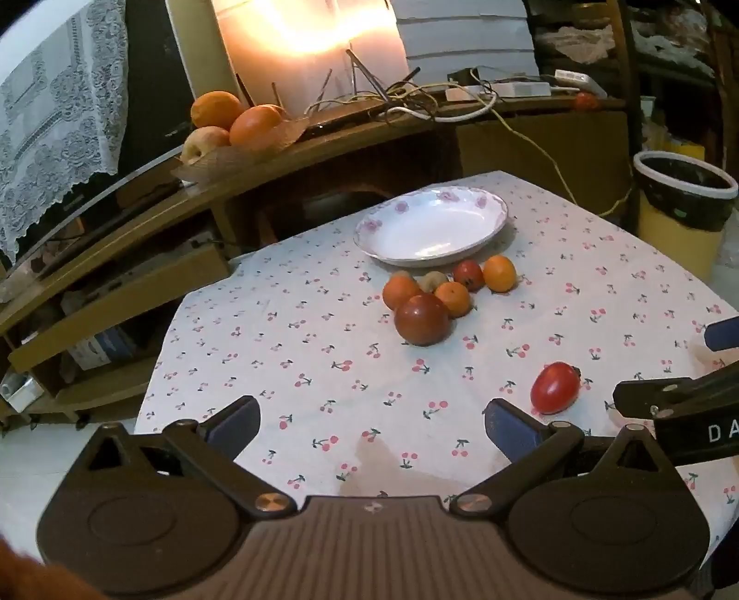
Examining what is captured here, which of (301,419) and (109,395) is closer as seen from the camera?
(301,419)

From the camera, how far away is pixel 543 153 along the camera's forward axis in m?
0.50

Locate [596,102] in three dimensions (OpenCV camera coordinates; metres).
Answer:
(0.428, -0.414, 0.451)

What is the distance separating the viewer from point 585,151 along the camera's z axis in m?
0.52

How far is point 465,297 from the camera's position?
28.2 cm

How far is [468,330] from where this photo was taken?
273 millimetres

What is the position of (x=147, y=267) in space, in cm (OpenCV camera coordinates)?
(-37.9, -8.9, 48.5)

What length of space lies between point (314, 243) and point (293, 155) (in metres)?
0.13

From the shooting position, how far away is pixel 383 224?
16.87 inches

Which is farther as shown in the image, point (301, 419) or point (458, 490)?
point (301, 419)

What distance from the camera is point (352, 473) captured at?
0.20 meters

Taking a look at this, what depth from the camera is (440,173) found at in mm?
574

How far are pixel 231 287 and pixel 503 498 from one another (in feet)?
1.51

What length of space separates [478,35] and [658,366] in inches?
35.16

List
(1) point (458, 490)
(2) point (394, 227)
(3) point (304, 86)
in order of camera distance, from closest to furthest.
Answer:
(1) point (458, 490), (2) point (394, 227), (3) point (304, 86)

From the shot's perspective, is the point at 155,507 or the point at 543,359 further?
the point at 543,359

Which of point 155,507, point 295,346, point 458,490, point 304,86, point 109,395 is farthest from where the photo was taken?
point 304,86

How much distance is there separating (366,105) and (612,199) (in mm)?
546

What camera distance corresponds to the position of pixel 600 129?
1.633 ft

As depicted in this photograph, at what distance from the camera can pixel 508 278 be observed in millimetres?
285

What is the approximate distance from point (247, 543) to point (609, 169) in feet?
2.63

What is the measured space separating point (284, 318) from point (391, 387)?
6.23 inches

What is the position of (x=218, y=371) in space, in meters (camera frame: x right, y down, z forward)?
(-0.153, 0.051, 0.316)
